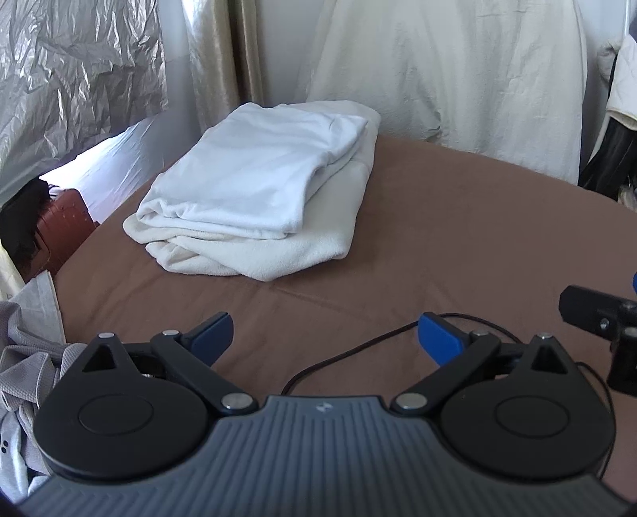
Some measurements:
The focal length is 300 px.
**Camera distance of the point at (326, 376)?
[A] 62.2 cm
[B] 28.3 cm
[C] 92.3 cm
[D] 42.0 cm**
[B] 28.3 cm

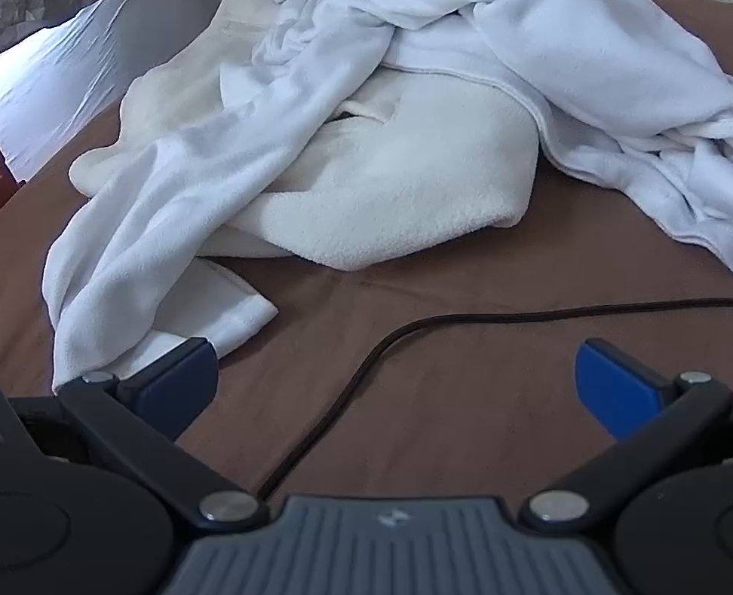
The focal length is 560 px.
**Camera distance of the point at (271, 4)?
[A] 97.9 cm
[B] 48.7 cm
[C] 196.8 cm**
[B] 48.7 cm

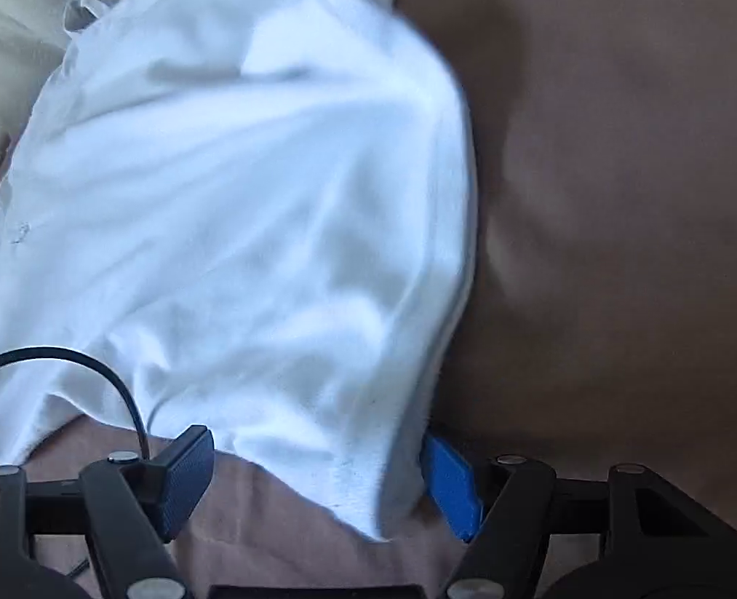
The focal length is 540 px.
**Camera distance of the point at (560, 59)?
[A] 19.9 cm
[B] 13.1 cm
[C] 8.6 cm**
[A] 19.9 cm

